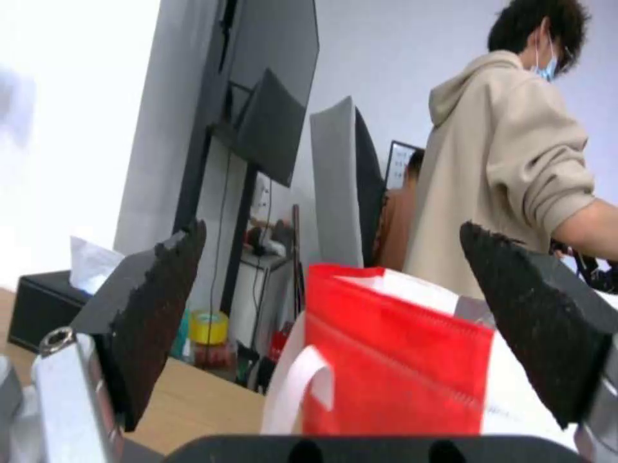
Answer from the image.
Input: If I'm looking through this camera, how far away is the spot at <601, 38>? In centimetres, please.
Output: 246.1
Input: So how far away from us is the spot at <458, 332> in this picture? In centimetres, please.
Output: 13.1
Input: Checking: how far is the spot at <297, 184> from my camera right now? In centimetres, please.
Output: 309.8
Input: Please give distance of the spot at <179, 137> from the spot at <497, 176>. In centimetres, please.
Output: 85.0
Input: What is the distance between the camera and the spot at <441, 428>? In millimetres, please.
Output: 135
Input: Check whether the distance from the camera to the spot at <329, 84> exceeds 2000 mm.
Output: Yes
